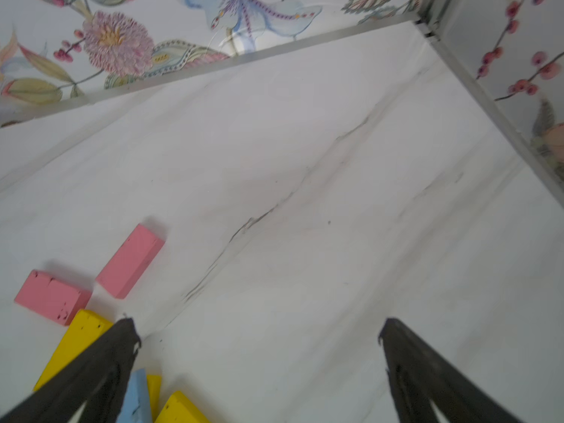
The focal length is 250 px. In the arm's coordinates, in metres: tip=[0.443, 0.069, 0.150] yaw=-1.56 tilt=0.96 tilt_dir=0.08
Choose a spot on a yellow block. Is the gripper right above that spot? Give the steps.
Yellow block: at (75, 339)
Where the gripper would land: (272, 336)
Offset right in the image ≈ -0.167 m
Offset up in the image ≈ -0.004 m
Image right, in the arm's axes = (cos(yaw), sin(yaw)) = (cos(-1.56), sin(-1.56)) = (0.011, -1.000)
Image up, in the arm's axes = (-sin(yaw), cos(yaw)) = (1.000, 0.011)
Move = offset right · image right + offset up · image up = -0.167 · (0.011, -1.000) + (-0.004) · (1.000, 0.011) = (-0.006, 0.167) m
Target = tip + move = (0.443, 0.069) + (-0.006, 0.167) = (0.437, 0.236) m
Length of the move = √((-0.006)² + 0.167²) = 0.167 m
Lined up (within 0.02 m)? 0.167 ≥ 0.02, so no
